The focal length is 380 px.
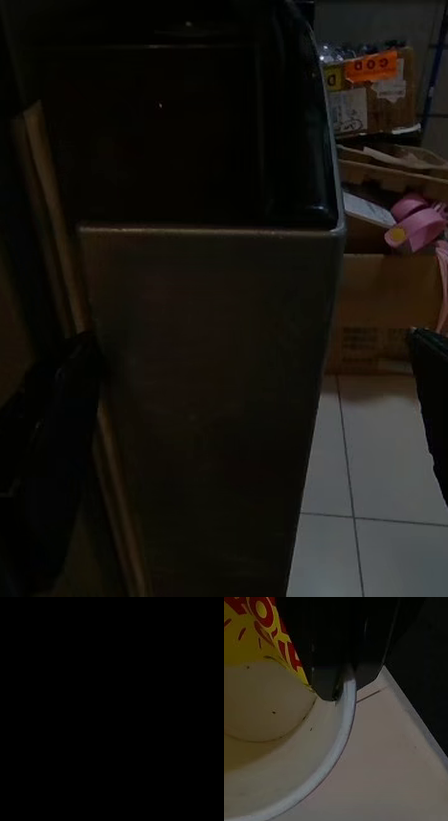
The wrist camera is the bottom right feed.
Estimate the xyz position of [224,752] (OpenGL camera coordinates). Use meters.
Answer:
(-0.046, -0.018, -0.152)

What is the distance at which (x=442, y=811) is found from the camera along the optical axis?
59.7 centimetres

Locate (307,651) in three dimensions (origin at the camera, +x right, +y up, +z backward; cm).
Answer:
(-0.6, 1.2, -8.0)

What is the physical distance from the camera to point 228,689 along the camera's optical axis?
165 millimetres

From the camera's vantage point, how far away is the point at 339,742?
0.324ft

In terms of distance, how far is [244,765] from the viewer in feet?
0.471

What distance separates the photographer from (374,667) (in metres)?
0.086

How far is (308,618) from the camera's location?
2.85 inches

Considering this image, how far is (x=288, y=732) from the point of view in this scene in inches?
6.29

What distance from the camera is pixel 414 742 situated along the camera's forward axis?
0.633 metres

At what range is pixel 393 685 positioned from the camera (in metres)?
0.672

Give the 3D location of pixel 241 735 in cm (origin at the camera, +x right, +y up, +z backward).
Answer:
(-4.2, -1.2, -16.5)
